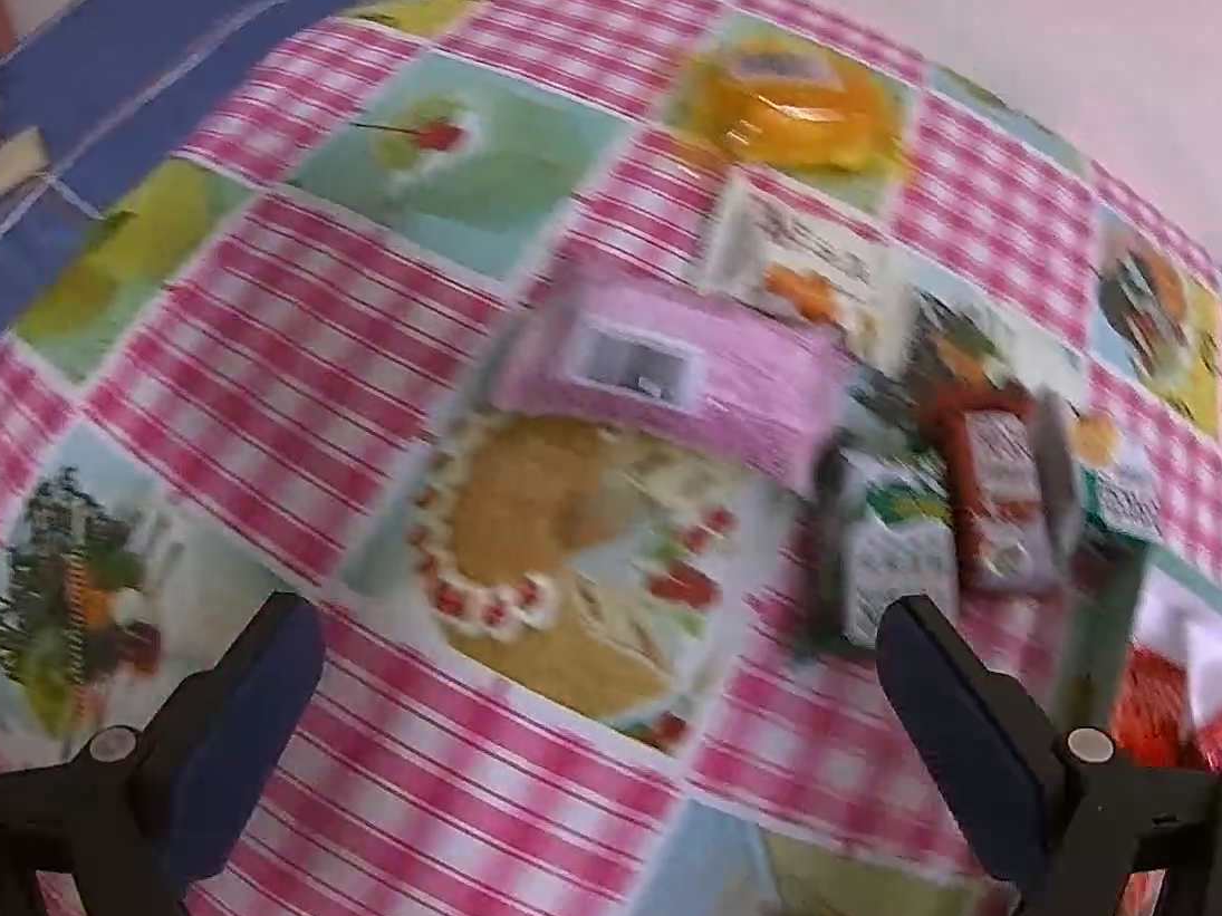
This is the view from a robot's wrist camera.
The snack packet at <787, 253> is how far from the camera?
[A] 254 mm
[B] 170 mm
A
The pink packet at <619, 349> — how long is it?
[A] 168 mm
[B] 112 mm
B
